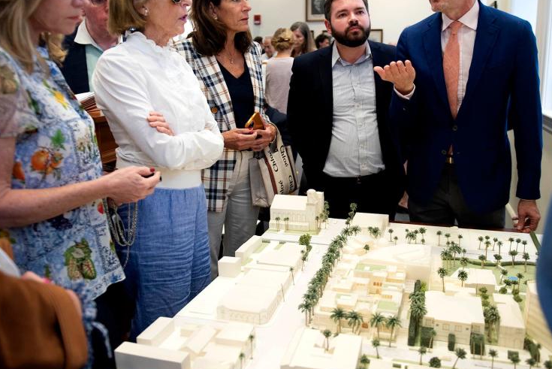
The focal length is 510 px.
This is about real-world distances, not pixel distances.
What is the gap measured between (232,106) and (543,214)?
244cm

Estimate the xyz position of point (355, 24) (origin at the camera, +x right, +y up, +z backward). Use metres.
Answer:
(0.47, 0.94, -2.93)

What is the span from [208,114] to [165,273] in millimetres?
716

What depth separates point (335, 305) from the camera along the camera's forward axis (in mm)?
1790

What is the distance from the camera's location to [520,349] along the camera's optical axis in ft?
5.30

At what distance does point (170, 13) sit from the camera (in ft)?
6.88

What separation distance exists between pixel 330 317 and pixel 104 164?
150 cm

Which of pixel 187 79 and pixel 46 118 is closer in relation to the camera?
pixel 46 118

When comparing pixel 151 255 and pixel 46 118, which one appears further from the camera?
pixel 151 255

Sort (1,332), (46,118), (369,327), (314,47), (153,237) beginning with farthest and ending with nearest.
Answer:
1. (314,47)
2. (153,237)
3. (369,327)
4. (46,118)
5. (1,332)

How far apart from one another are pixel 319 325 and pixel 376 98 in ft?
5.33

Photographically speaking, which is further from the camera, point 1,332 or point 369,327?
point 369,327

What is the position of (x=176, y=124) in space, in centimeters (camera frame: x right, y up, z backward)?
(-41, 25, -208)

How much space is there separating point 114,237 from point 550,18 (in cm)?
343

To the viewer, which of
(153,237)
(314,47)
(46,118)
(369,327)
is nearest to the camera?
(46,118)

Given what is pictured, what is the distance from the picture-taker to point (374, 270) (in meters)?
2.04

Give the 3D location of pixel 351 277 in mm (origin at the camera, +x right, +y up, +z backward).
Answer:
(299, -366, -2002)

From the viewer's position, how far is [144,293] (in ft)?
6.85

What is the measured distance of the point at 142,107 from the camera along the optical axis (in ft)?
6.43

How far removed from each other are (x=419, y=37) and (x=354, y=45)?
0.44m

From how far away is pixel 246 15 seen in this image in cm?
289

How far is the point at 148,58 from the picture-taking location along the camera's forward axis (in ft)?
6.73

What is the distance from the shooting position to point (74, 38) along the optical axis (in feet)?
9.85
